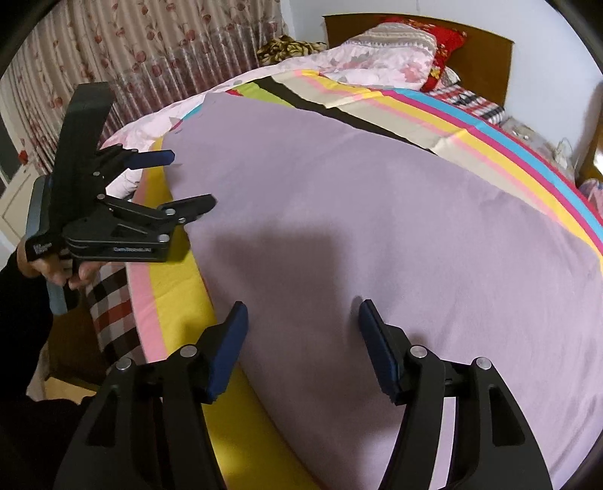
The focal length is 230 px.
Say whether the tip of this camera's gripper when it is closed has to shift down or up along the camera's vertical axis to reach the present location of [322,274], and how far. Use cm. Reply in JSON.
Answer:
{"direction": "up", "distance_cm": 2.2}

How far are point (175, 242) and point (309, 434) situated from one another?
17.9cm

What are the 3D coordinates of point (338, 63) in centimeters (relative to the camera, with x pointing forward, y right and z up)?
(100.1, 20.7, 105.8)

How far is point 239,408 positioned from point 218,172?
0.216m

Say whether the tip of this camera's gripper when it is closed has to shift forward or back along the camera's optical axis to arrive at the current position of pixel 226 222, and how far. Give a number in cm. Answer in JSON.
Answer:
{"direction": "forward", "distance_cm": 4.7}

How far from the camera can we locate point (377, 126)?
0.264 m

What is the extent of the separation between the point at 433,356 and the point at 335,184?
144 millimetres

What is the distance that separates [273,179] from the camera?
0.648ft

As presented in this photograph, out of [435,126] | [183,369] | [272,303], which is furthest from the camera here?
[435,126]

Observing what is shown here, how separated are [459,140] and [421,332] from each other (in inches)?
10.58

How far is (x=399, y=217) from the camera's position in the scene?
151 mm

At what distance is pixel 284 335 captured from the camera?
0.399 ft

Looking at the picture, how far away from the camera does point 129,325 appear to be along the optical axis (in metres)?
0.350

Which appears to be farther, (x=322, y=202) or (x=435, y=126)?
(x=435, y=126)

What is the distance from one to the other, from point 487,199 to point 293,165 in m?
0.177

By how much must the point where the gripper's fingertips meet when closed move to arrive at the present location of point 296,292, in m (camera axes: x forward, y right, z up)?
(0.006, -0.005, 0.012)

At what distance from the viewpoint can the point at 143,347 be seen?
13.0 centimetres

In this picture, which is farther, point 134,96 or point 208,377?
point 134,96

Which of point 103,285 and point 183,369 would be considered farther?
point 103,285

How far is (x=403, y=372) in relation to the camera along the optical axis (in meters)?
0.066

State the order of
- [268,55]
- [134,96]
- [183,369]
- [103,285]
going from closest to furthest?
1. [183,369]
2. [103,285]
3. [134,96]
4. [268,55]

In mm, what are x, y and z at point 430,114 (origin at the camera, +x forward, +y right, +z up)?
(289, 207, 219)

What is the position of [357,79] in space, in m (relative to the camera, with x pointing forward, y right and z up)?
(0.736, 0.222, 0.681)

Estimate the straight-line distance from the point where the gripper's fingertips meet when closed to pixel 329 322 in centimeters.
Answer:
1.5

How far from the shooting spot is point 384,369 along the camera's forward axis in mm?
73

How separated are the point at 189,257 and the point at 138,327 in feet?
0.237

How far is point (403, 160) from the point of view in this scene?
18.0cm
